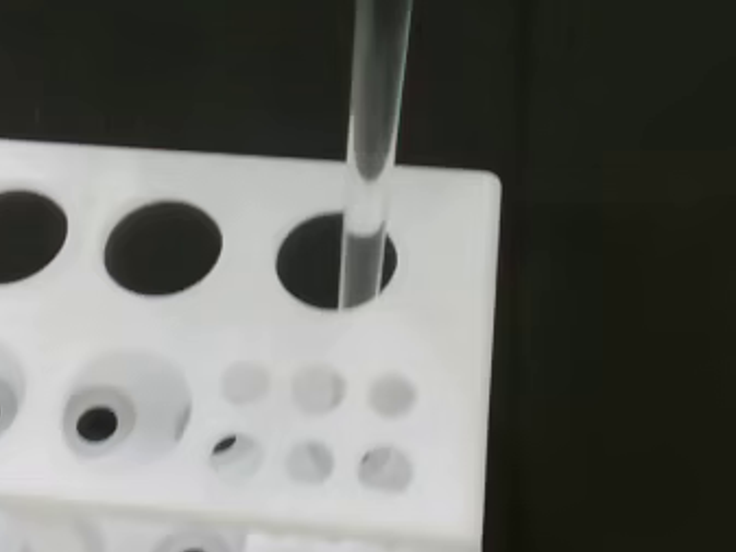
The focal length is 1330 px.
For the rod at pixel (387, 18) versus the rack at pixel (64, 454), closer to the camera is the rack.
The depth at the spot at (127, 217) is 24.4 centimetres.
The direct distance between the spot at (127, 217) and the rod at pixel (387, 18) works out to 15.7 centimetres.
The camera sees the spot at (429, 3) at a depth of 38.2 centimetres.
The camera's distance to the spot at (507, 502) comes out to 30.5 centimetres.
